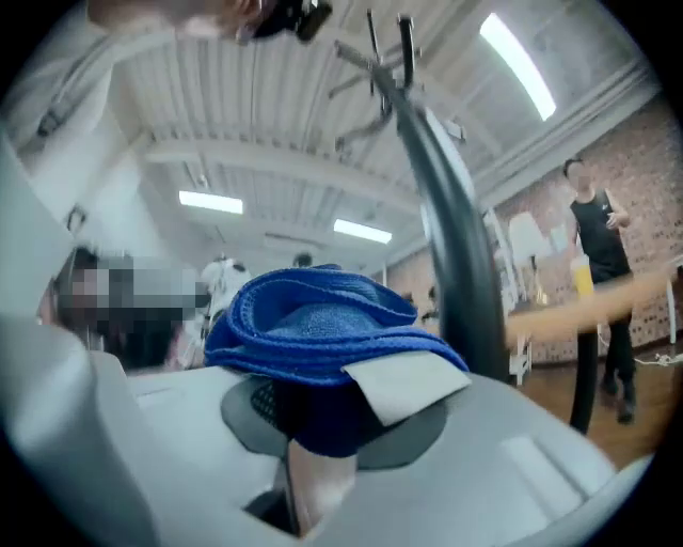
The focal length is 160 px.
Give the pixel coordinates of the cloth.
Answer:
(314, 325)

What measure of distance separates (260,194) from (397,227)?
2.85 meters

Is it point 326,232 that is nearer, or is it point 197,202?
point 197,202

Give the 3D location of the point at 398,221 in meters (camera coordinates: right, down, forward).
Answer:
(1.223, -1.029, 3.244)

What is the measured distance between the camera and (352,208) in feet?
9.74

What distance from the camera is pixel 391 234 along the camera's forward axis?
283.2cm

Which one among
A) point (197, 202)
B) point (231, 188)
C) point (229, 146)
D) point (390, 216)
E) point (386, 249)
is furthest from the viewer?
point (386, 249)

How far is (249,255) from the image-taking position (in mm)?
4196

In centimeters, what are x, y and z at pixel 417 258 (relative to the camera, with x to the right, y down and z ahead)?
(163.0, -25.9, 323.2)

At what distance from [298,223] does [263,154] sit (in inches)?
71.17

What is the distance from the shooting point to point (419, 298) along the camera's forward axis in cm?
299.3

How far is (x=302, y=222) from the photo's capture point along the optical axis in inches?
133.28

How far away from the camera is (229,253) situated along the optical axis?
4.05 meters

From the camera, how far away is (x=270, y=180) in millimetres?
2292

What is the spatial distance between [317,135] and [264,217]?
2084mm

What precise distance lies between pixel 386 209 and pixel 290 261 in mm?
2915

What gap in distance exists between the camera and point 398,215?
305.9 centimetres

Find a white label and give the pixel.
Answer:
[403,381]

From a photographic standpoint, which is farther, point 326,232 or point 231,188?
point 326,232

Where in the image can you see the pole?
(449,240)
